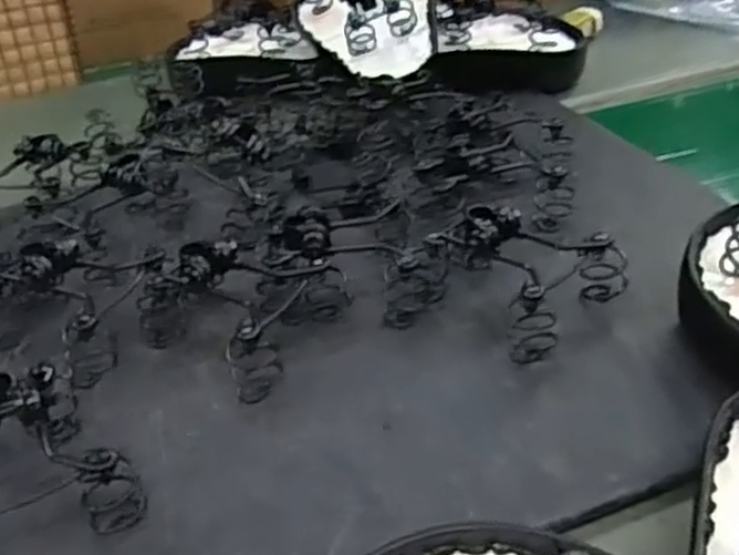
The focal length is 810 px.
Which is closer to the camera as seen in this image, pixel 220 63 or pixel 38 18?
pixel 220 63

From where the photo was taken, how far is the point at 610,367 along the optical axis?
27.89 inches

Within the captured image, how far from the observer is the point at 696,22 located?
150.7 centimetres

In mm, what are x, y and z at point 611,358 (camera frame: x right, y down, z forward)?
(212, 71, 720)

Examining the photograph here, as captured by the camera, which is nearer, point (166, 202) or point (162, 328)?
point (162, 328)

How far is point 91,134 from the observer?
1110 mm

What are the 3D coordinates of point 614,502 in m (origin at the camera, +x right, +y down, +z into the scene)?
(0.176, 0.161, 0.593)

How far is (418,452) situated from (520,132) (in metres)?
0.506

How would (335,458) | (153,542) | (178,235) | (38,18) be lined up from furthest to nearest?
(38,18) > (178,235) > (335,458) > (153,542)

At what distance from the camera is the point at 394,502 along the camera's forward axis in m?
0.591

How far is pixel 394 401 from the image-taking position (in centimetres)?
67.5

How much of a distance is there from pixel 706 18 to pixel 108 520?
1.383 m

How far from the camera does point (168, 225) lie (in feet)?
3.083

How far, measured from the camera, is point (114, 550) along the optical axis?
56.6cm

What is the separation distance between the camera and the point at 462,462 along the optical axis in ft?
2.022

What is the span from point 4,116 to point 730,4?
1.238 meters

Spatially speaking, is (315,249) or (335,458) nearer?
(335,458)

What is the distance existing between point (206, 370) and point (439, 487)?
249mm

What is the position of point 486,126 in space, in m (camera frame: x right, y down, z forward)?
(0.143, -0.184, 0.996)

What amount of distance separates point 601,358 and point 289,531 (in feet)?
1.038

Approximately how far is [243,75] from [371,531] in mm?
789

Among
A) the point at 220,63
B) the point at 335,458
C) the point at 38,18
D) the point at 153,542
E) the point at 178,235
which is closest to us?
the point at 153,542

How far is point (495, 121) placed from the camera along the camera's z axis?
39.41 inches
